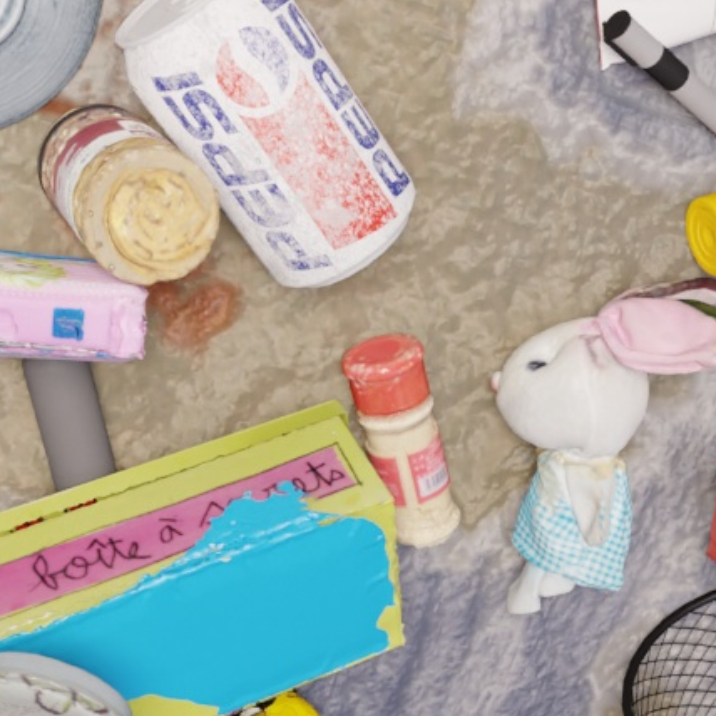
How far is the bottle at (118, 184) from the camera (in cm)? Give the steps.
Edge pixels: (56, 122), (199, 266)
Actual span ≈ 8.6 cm
Span in the image = √((199 - 56)² + (266 - 122)²) = 203 px
Focal length ≈ 1540 px
Distance = focal length × actual span / span in the image = 1540 × 8.6 / 203 = 65.2 cm
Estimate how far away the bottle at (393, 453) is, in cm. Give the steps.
Edge pixels: (377, 336), (430, 546)
Actual span ≈ 11.0 cm
Span in the image = √((430 - 377)² + (546 - 336)²) = 217 px
Distance = focal length × actual span / span in the image = 1540 × 11.0 / 217 = 78.1 cm
